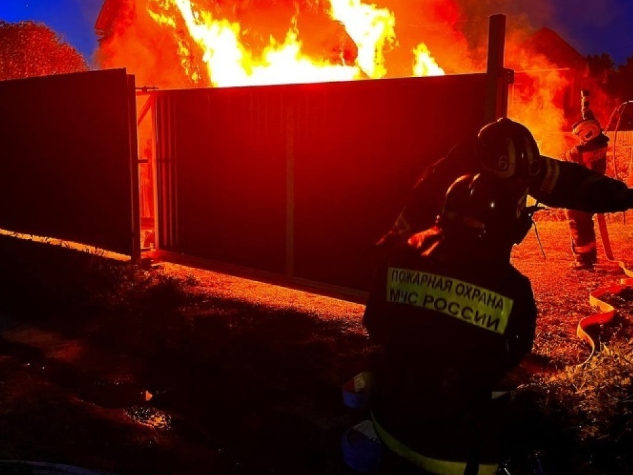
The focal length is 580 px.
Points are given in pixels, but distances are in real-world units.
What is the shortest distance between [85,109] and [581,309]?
668 centimetres

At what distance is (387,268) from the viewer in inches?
82.0

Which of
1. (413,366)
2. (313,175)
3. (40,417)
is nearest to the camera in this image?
(413,366)

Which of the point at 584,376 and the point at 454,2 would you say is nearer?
the point at 584,376

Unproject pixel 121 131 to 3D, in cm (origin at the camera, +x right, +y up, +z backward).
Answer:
(-245, 133, -739)

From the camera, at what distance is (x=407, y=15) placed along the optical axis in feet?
60.7

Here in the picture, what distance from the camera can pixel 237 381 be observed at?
4.67m

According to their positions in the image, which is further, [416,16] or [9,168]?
[416,16]

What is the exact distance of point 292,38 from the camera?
1185 cm

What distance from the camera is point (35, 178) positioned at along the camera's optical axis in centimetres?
942

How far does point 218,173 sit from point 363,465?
458 centimetres

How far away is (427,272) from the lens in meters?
1.91

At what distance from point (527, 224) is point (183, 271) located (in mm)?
6595

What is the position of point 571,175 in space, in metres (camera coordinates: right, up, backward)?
(1.21, 0.30, -2.71)

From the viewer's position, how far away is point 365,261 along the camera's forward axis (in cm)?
536

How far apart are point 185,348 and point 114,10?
1962cm

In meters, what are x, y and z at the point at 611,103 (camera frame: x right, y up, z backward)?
(19.58, 8.87, -37.69)

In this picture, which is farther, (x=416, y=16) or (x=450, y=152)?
(x=416, y=16)

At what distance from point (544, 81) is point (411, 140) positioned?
28.0 metres

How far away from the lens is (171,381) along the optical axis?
189 inches

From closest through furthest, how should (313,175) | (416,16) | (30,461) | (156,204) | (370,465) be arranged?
(370,465) → (30,461) → (313,175) → (156,204) → (416,16)

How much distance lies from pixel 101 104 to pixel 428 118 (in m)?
4.80

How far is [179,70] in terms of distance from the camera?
2011 cm
